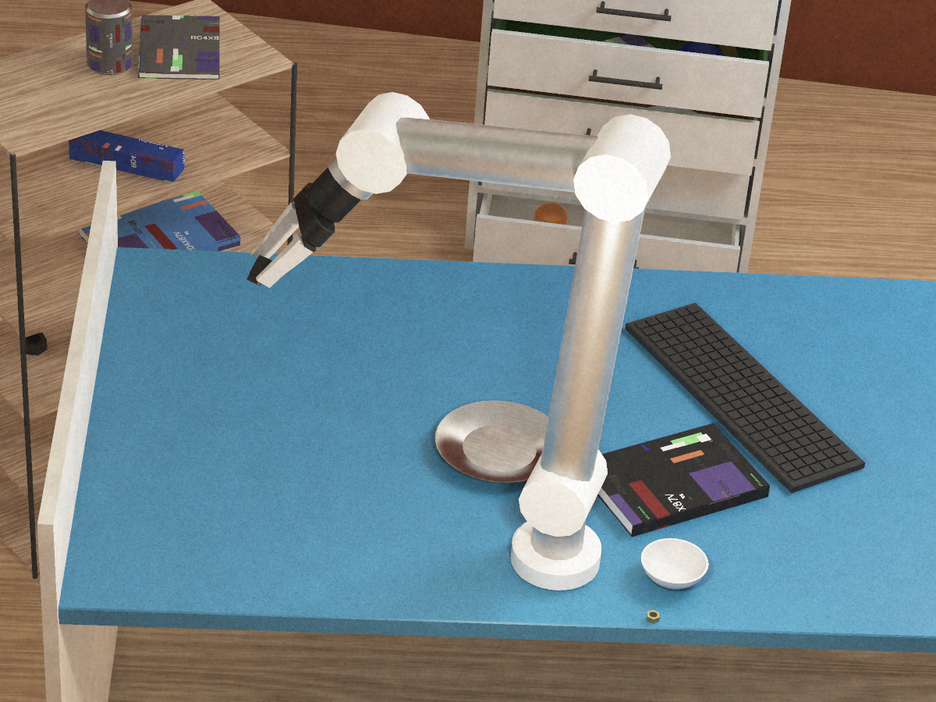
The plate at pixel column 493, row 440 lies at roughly 3.6 m from the camera.
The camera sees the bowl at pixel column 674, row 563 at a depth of 3.4 m.
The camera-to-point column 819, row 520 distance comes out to 3.5 m.
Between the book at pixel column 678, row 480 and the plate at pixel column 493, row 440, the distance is 0.3 m.
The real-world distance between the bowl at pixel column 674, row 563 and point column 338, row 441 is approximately 0.5 m.
